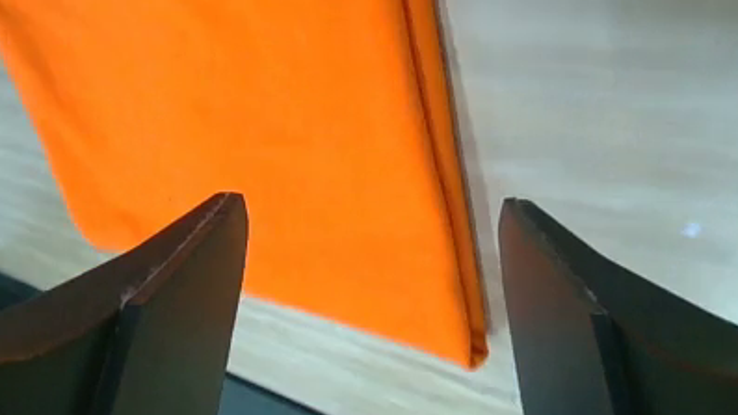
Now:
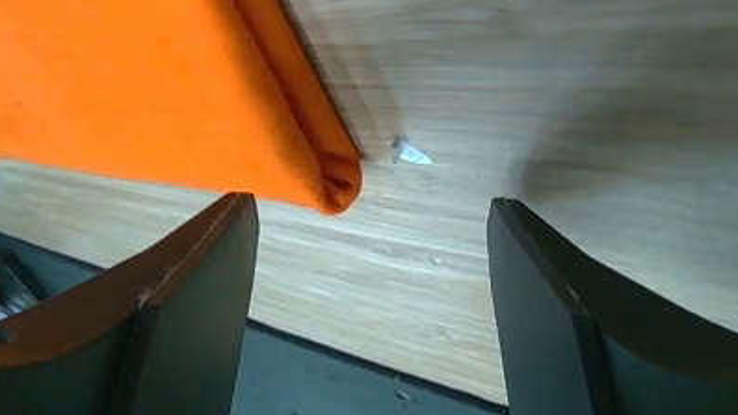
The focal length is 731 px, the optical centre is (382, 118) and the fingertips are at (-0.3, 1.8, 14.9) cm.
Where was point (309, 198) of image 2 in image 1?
[454, 355]
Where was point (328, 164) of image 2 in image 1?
[471, 337]
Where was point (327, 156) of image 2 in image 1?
[472, 332]
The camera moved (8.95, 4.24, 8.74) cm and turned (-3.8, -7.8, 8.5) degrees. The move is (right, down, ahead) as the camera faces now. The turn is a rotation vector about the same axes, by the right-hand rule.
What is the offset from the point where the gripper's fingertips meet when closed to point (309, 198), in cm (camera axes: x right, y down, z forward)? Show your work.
Match in image 1: (454, 355)
Lens distortion: small
Corrected for the turn = (454, 355) rotated by (3.8, 7.8, -8.5) degrees = (585, 287)
Disparity in x = 585 − 309 = 276 px
Pixels from centre = 585 − 382 = 203 px
Depth = (focal length × move right − pixels from centre × move ahead) ÷ disparity = (731 × 8.95 − 203 × 8.74) ÷ 276 = (6542.45 − 1774.22) ÷ 276 = 4768.23 ÷ 276 = 17.3 cm
Right of the camera = (x − centre x) × depth ÷ focal length = (309 − 382) × 17.3 ÷ 731 = -1.7 cm
Down from the camera = (y − centre y) × depth ÷ focal length = (198 − 118) × 17.3 ÷ 731 = 1.9 cm
From the fingertips = (right, down, depth) − fingertips = (-1.7, 1.9, 17.3) − (-0.3, 1.8, 14.9) = (-1.4, 0.1, 2.4) cm
If I closed now, would that point be between the fingertips? no
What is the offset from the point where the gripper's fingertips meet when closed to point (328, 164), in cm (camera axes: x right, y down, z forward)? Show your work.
Match in image 1: (471, 337)
Lens distortion: small
Corrected for the turn = (471, 337) rotated by (3.8, 7.8, -8.5) degrees = (600, 268)
Disparity in x = 600 − 328 = 272 px
Pixels from centre = 600 − 382 = 218 px
Depth = (focal length × move right − pixels from centre × move ahead) ÷ disparity = (731 × 8.95 − 218 × 8.74) ÷ 272 = (6542.45 − 1905.32) ÷ 272 = 4637.13 ÷ 272 = 17.0 cm
Right of the camera = (x − centre x) × depth ÷ focal length = (328 − 382) × 17.0 ÷ 731 = -1.3 cm
Down from the camera = (y − centre y) × depth ÷ focal length = (164 − 118) × 17.0 ÷ 731 = 1.1 cm
From the fingertips = (right, down, depth) − fingertips = (-1.3, 1.1, 17.0) − (-0.3, 1.8, 14.9) = (-1.0, -0.7, 2.1) cm
If I closed now, would that point be between the fingertips? no
